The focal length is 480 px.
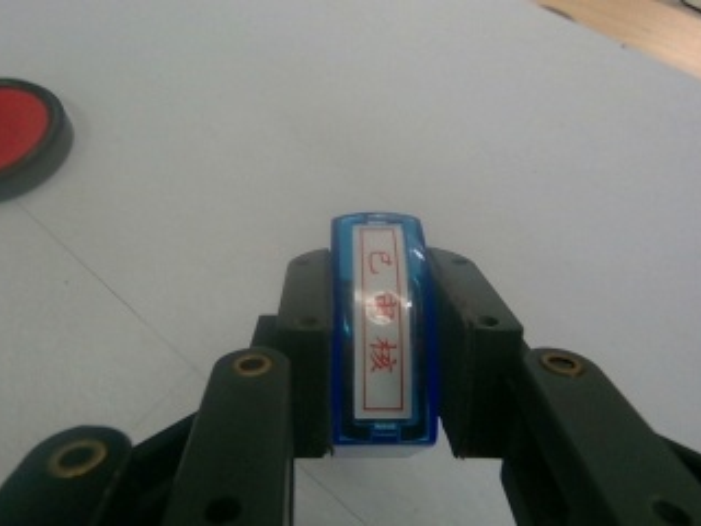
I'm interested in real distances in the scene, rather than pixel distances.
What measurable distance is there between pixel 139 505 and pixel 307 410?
2.7 centimetres

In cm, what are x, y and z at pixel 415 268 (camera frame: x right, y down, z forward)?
(1.2, 0.1, 9.2)

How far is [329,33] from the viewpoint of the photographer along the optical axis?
275 mm

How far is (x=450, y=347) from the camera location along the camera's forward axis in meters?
0.081

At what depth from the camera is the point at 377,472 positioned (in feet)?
0.531

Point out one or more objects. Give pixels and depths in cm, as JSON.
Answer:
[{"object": "blue stamp", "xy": [382, 327], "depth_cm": 8.6}]

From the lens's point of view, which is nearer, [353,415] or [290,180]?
[353,415]

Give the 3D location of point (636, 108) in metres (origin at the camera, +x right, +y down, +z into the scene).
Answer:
(0.154, -0.083, 0.260)

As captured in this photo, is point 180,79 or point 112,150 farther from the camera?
point 180,79

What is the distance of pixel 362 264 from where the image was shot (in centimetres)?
9.2

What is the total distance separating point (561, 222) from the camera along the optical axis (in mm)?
219

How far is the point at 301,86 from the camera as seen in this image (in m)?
0.252

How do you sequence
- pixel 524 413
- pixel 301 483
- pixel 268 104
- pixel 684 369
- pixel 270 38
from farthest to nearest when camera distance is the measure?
pixel 270 38 > pixel 268 104 > pixel 684 369 > pixel 301 483 > pixel 524 413

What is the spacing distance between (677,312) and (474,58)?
0.168 m

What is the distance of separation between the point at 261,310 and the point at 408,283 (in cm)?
10.9

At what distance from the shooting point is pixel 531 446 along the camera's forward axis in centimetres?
6.9

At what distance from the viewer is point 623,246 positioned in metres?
0.215
